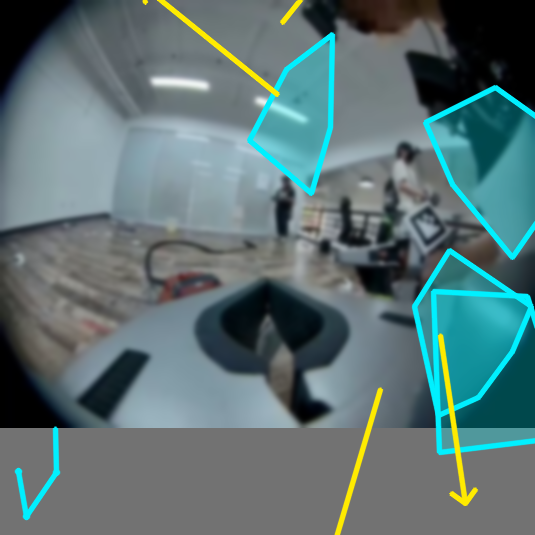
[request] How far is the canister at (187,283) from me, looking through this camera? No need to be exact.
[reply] ~0.3 m.
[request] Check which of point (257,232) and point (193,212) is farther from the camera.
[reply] Point (257,232).
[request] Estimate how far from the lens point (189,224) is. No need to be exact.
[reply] ~2.9 m.
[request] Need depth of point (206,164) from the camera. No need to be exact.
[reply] ~2.9 m.
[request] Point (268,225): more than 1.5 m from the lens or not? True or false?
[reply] True.
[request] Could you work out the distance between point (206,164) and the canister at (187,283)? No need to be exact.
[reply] ~3.2 m.
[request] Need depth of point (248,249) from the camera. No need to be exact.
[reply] ~2.1 m.
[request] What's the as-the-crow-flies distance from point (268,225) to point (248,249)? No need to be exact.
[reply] ~1.6 m.
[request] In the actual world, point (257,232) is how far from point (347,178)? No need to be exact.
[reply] ~4.0 m.
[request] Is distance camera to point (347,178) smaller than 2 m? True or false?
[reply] False.
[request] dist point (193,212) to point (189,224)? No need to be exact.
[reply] ~0.3 m.
